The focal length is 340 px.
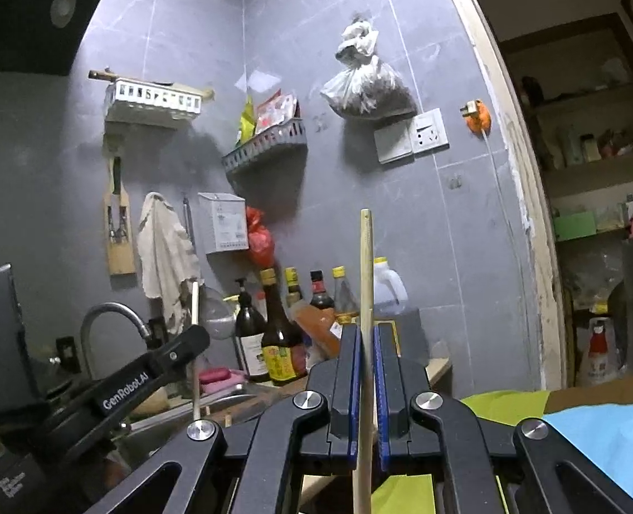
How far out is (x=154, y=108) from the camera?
717 millimetres

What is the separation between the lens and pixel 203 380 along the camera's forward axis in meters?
0.789

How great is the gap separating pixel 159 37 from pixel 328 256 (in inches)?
34.12

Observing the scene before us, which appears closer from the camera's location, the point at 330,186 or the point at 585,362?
the point at 330,186

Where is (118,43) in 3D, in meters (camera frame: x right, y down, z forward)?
(-0.594, -0.592, 0.721)

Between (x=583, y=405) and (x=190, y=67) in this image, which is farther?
(x=190, y=67)

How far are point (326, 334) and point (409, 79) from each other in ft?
1.968

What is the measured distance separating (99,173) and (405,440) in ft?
2.842

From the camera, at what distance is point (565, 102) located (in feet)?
4.473

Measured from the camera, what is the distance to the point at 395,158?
2.421ft

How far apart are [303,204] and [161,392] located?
0.609 m

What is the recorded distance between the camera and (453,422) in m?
0.067

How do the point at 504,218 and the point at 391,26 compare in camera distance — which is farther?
the point at 391,26

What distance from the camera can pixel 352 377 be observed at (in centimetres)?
8.9

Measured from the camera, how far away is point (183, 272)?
0.773 m

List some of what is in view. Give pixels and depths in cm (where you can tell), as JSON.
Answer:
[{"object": "counter", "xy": [441, 365], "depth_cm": 67.4}, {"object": "curved tap", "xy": [112, 306], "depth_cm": 51.7}, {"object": "sink", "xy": [232, 401]}]

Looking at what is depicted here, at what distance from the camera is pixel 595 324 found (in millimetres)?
1217

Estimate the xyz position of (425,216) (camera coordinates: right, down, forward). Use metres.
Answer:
(0.235, -0.088, 0.710)
